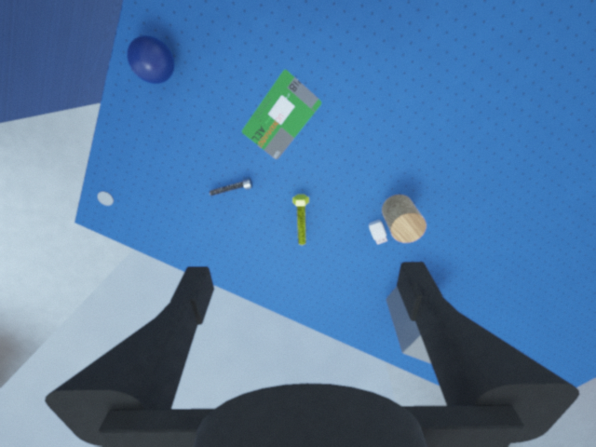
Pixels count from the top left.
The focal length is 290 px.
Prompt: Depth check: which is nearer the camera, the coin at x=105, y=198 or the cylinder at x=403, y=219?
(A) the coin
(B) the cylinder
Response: B

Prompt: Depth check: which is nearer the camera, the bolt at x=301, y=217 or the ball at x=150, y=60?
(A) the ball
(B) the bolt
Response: A

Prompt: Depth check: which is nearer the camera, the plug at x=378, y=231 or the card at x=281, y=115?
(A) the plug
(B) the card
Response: B

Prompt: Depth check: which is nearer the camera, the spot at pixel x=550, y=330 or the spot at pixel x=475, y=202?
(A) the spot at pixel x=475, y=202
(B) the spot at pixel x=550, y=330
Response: A

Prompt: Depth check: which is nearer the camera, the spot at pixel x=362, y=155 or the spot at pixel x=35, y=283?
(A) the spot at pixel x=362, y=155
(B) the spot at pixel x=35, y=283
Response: A

